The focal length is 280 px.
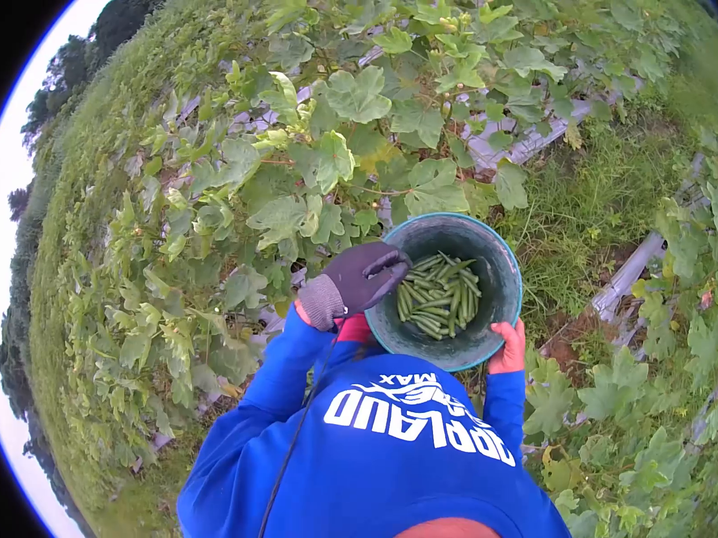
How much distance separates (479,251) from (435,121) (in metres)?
0.310

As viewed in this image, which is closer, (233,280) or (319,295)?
(319,295)

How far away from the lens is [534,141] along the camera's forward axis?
1088 millimetres

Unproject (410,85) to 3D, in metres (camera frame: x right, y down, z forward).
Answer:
(0.118, -0.483, 0.595)

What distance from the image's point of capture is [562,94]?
754 millimetres

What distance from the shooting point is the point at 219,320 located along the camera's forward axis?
536 mm

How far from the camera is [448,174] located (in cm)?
57.7

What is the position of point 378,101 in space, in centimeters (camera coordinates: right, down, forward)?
(2.6, -29.7, 42.0)

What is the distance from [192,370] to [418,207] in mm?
854

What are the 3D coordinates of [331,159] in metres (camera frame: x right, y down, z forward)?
(-0.048, -0.176, 0.417)

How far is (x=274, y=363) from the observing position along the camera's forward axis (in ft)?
1.125

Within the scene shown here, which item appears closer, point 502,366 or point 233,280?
point 502,366

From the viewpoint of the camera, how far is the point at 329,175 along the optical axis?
0.411m

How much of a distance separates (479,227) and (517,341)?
0.223 m

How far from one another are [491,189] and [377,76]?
48.4 centimetres

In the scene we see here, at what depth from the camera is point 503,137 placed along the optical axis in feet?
2.109

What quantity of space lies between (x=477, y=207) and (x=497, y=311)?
1.210ft

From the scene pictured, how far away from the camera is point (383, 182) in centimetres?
75.4

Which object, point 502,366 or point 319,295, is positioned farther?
point 502,366

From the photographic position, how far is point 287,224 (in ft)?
1.599

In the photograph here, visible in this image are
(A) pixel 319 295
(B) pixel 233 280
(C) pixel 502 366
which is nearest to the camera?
(A) pixel 319 295

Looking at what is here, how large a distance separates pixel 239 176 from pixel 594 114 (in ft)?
4.289

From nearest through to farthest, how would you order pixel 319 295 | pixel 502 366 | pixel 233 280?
pixel 319 295 < pixel 502 366 < pixel 233 280
